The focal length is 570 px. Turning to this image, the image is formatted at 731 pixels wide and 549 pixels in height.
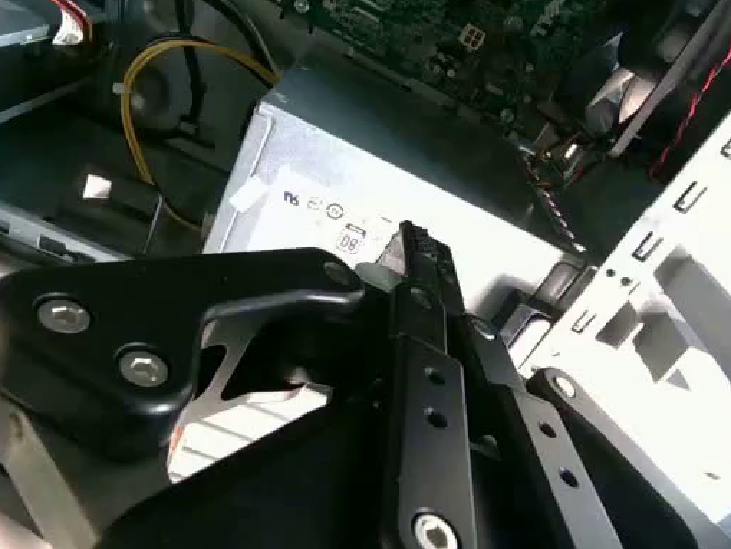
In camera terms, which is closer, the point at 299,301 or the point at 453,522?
the point at 453,522

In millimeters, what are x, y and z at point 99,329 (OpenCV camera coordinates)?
(-36, 8, 78)

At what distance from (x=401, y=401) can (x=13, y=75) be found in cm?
26.4

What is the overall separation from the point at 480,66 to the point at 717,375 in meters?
0.308

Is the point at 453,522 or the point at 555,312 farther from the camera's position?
the point at 555,312

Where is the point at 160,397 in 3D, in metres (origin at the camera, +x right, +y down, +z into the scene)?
(-0.026, 0.016, 0.072)

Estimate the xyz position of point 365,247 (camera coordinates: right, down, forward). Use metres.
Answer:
(0.000, -0.010, 0.227)

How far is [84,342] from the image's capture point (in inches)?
2.94

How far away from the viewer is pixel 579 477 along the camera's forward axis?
0.282ft

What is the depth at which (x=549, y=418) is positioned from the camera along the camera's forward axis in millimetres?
98

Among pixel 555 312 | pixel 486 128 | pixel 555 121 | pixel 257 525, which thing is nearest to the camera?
pixel 257 525

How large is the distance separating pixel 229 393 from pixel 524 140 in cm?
29.3

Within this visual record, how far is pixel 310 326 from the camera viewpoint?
0.364 feet

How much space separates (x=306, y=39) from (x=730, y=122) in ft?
0.759

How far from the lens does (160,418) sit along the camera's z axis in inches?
2.84

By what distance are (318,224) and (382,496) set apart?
163 mm

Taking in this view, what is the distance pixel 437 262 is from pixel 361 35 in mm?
214

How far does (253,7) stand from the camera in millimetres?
325

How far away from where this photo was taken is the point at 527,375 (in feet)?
0.773

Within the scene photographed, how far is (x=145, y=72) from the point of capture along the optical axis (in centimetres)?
34.8

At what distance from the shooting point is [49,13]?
283 millimetres

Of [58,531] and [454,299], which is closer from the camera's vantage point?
[58,531]

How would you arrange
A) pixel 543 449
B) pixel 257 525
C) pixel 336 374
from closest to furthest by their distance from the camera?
pixel 257 525 < pixel 543 449 < pixel 336 374
